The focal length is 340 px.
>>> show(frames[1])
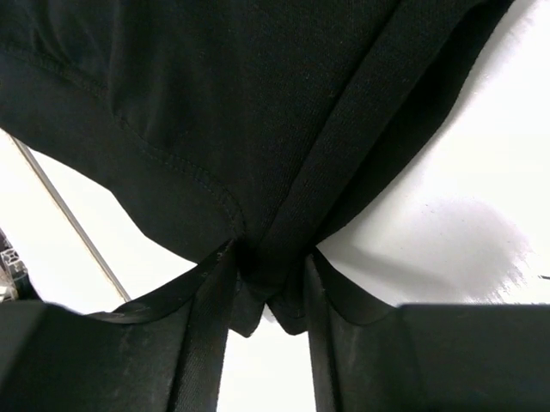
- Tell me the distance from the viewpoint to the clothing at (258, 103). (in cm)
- 11.7 cm.
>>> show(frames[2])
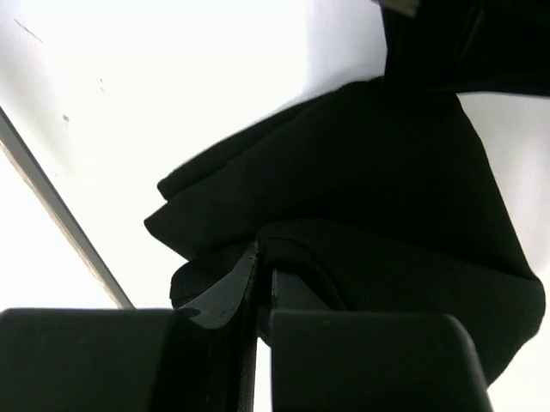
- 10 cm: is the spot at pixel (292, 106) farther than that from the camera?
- Yes.
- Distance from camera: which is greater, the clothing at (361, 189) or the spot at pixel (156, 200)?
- The spot at pixel (156, 200).
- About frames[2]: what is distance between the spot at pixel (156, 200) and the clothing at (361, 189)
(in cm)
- 13.7 cm.
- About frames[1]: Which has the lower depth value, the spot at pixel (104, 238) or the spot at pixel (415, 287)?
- The spot at pixel (415, 287).
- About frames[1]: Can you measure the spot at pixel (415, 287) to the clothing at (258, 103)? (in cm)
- 8.6 cm.
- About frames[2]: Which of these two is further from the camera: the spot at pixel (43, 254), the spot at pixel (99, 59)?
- The spot at pixel (43, 254).
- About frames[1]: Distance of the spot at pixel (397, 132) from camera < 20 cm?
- Yes.
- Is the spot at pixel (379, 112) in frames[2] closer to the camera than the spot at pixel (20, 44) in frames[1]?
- Yes.
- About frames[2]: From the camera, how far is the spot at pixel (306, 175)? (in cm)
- 17.5 cm.
